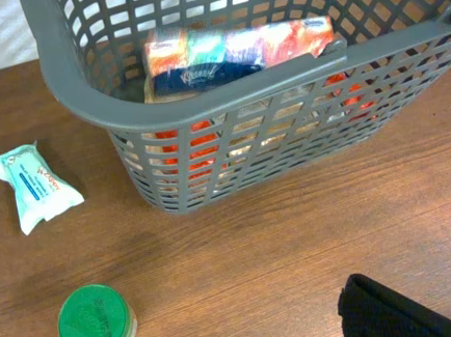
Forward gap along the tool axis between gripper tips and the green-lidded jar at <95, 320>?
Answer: 0.153 m.
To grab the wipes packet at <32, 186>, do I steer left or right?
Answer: Left.
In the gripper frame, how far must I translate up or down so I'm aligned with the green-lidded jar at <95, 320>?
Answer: Down 0.191 m.
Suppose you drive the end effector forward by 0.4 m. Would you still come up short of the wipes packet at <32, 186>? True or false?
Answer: False.
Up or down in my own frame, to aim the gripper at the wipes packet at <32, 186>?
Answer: Down.
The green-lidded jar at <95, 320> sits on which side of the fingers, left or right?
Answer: Left.
